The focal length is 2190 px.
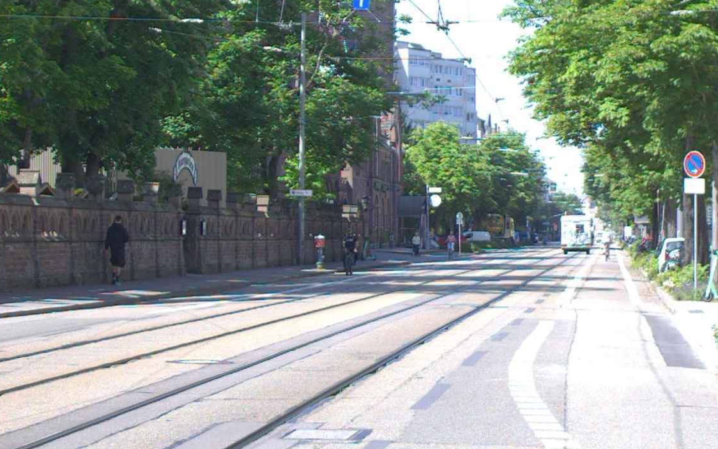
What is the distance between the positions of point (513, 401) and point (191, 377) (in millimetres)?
4184

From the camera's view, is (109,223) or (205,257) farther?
(205,257)

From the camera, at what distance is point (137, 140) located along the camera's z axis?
7092 centimetres

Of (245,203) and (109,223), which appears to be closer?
(109,223)

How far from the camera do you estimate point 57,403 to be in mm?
18658

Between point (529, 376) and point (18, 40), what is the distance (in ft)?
93.2

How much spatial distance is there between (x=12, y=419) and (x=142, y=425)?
114 cm

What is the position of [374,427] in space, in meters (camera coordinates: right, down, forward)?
(0.12, 1.55, 16.84)

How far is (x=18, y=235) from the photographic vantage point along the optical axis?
161 ft

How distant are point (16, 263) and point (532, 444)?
34689 millimetres

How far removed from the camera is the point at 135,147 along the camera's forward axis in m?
70.1

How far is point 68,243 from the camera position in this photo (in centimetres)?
5369

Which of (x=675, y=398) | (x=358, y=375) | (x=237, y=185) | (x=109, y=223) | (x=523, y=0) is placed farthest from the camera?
(x=237, y=185)

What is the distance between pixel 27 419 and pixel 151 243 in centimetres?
4578

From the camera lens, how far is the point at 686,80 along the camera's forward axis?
49.9 meters

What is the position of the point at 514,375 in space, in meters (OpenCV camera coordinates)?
(1.60, 1.55, 22.51)

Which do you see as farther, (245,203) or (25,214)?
(245,203)

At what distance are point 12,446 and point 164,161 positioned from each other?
198ft

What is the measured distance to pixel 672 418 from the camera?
17.9 metres

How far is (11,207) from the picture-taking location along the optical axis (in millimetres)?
48874

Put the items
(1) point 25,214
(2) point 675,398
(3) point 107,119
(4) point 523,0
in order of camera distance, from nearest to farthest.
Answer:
(2) point 675,398 → (1) point 25,214 → (4) point 523,0 → (3) point 107,119

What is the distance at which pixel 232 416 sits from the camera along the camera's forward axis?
17.6m

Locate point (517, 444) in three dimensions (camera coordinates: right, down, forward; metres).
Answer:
(1.14, 1.56, 15.64)
